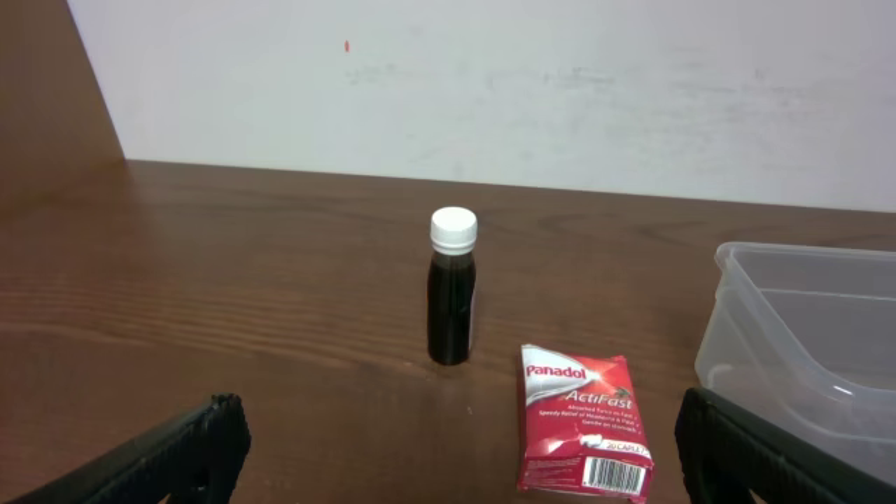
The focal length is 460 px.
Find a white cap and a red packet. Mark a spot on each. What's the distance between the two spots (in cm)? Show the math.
White cap: at (452, 230), depth: about 28.4 cm
Red packet: at (585, 455), depth: about 24.1 cm
Offset in the image plane: about 14.1 cm
Depth offset = 28.4 - 24.1 = 4.3 cm
Distance = sqrt(offset in the image plane^2 + depth offset^2) = sqrt(14.1^2 + 4.3^2) = 14.7 cm
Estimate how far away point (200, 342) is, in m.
0.349
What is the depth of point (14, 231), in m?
0.486
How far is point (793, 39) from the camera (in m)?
0.487
